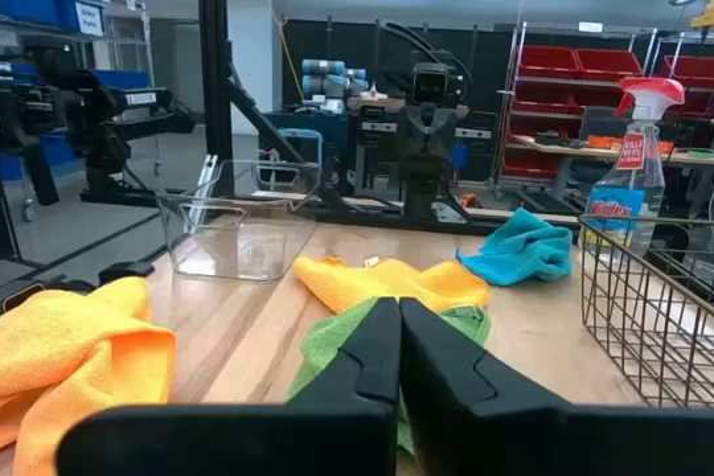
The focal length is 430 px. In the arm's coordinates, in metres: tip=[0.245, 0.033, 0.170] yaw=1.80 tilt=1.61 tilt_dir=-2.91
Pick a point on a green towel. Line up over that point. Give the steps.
Green towel: pixel (328, 335)
Where the gripper would land: below the image
Offset right in the image ≈ -0.029 m
Offset up in the image ≈ 0.177 m
Image right, in the arm's axes = (cos(yaw), sin(yaw)) = (cos(1.80), sin(1.80)) = (-0.227, 0.974)
Image up, in the arm's axes = (-sin(yaw), cos(yaw)) = (-0.974, -0.227)
Move = offset right × image right + offset up × image up = -0.029 × (-0.227, 0.974) + 0.177 × (-0.974, -0.227) = (-0.166, -0.068) m
New position = tip + move = (0.245, 0.033) + (-0.166, -0.068) = (0.079, -0.035) m
Length of the move = √((-0.166)² + (-0.068)²) = 0.179 m
Lined up before the move (within 0.02 m)? 0.179 ≥ 0.02, so no
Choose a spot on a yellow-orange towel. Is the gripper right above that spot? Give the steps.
Yellow-orange towel: pixel (417, 284)
Where the gripper would land: below the image
Offset right in the image ≈ 0.054 m
Offset up in the image ≈ 0.313 m
Image right, in the arm's axes = (cos(yaw), sin(yaw)) = (cos(1.80), sin(1.80)) = (-0.227, 0.974)
Image up, in the arm's axes = (-sin(yaw), cos(yaw)) = (-0.974, -0.227)
Move = offset right × image right + offset up × image up = 0.054 × (-0.227, 0.974) + 0.313 × (-0.974, -0.227) = (-0.317, -0.018) m
New position = tip + move = (0.245, 0.033) + (-0.317, -0.018) = (-0.072, 0.015) m
Length of the move = √((-0.317)² + (-0.018)²) = 0.318 m
Lined up (within 0.02 m)? 0.318 ≥ 0.02, so no
